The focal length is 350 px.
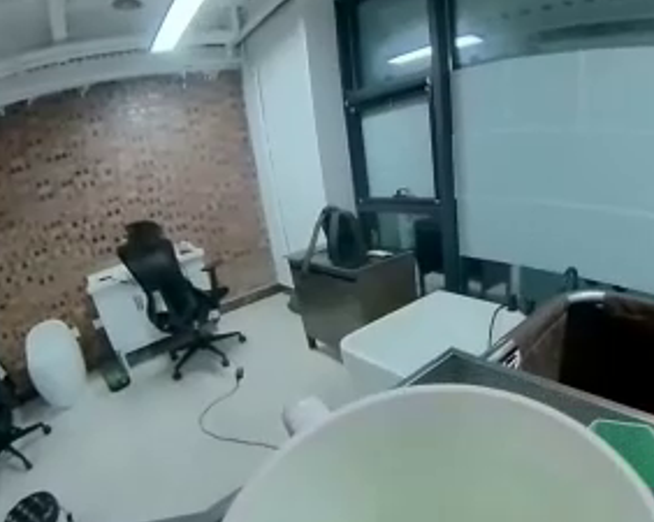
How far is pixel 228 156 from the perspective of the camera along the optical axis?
12.104 feet

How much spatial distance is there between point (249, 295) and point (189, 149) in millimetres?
1557

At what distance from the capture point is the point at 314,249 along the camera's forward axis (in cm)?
231.7

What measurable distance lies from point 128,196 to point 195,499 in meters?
2.77

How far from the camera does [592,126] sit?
55.27 inches

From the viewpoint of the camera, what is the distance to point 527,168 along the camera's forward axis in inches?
69.72

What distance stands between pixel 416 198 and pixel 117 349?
281.6cm

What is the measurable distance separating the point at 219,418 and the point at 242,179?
8.048 feet

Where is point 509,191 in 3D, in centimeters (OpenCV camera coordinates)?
(104.9, -45.4, 190.6)

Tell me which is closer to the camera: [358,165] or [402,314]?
[402,314]

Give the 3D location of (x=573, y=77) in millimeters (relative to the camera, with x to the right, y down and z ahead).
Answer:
(1158, -1007, 1433)

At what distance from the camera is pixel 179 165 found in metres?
3.50

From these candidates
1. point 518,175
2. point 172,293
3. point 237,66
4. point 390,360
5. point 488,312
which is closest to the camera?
point 390,360

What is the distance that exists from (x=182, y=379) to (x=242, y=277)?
4.697 feet

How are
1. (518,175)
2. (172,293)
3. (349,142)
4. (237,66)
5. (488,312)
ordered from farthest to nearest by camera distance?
(237,66) > (349,142) > (172,293) > (518,175) > (488,312)

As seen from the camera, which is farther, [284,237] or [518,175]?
[284,237]

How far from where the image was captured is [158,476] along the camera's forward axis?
174.1 centimetres

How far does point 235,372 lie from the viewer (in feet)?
8.45

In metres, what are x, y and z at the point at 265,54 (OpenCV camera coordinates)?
(-0.627, -1.866, 3.177)

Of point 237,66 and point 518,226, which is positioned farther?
point 237,66

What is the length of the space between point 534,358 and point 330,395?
5.960 ft

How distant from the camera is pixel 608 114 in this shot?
132.2cm

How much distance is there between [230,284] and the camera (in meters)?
3.85
